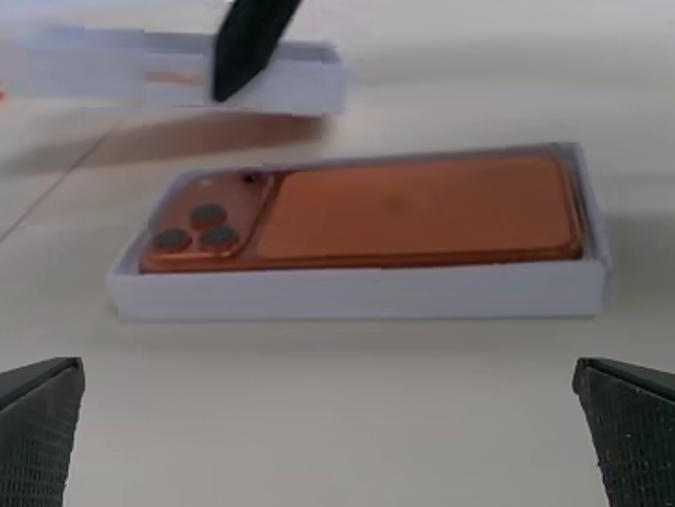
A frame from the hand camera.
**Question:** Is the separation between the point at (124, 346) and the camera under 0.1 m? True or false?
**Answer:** False.

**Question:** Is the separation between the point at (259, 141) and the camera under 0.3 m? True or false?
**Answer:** False.

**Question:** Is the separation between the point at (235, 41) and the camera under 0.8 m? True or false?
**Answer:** True.

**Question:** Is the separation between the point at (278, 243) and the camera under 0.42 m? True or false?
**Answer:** True.

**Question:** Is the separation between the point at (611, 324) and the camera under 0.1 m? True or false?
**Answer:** False.

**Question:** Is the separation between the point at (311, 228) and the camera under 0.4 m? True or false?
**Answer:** True.

